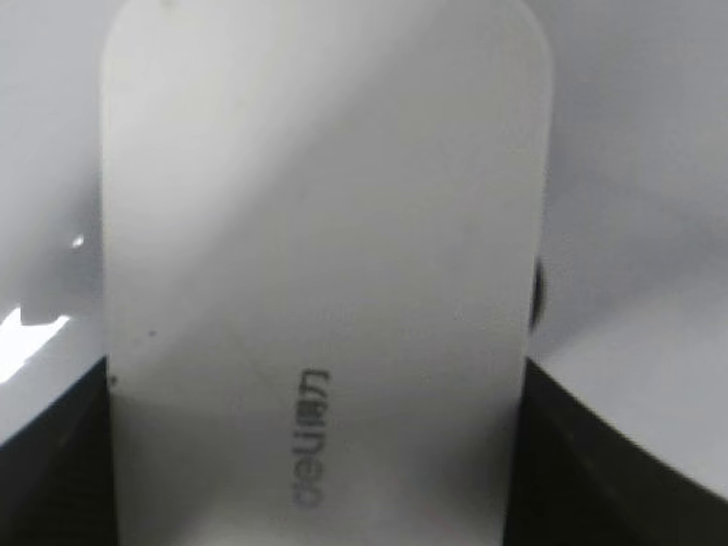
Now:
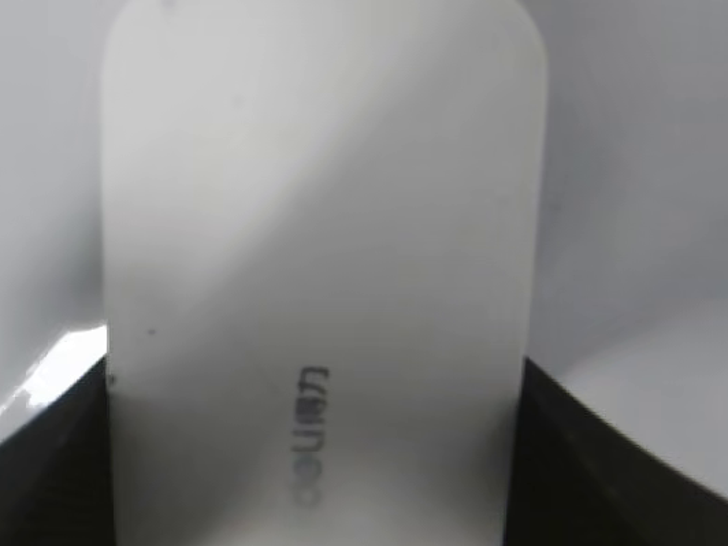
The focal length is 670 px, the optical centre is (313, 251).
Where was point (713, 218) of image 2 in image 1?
out of view
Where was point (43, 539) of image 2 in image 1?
on the gripper
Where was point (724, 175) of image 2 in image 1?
out of view
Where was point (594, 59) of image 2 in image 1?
out of view
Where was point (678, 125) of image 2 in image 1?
out of view
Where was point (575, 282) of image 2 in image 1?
out of view
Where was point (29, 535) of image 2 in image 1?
on the gripper
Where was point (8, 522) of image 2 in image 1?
on the gripper
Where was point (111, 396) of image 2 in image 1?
on the gripper
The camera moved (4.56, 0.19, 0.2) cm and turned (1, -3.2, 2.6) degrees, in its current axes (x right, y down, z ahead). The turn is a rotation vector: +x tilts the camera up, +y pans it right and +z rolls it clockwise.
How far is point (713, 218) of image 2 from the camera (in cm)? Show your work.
Match in image 1: out of view, so can't triangulate
Depth by eye: about 14.1 cm
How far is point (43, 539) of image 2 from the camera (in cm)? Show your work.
Match in image 1: it moves with the camera, so can't triangulate
Depth by eye: about 7.4 cm
